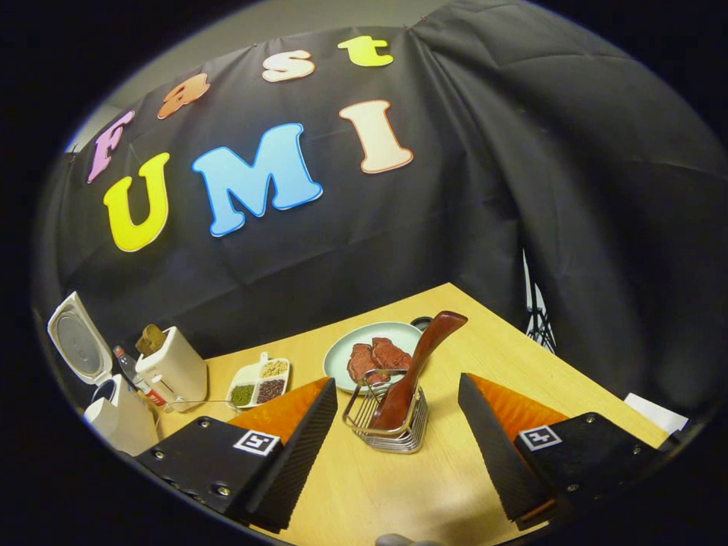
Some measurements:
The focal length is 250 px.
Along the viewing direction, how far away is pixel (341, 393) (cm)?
That's 38.9 centimeters.

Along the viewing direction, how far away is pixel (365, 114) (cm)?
That's 64.5 centimeters.

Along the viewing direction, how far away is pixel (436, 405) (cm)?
That's 30.3 centimeters.

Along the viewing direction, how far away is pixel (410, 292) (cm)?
That's 78.8 centimeters.

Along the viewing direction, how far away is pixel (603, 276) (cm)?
That's 42.1 centimeters.

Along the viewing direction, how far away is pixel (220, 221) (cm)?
That's 63.2 centimeters.

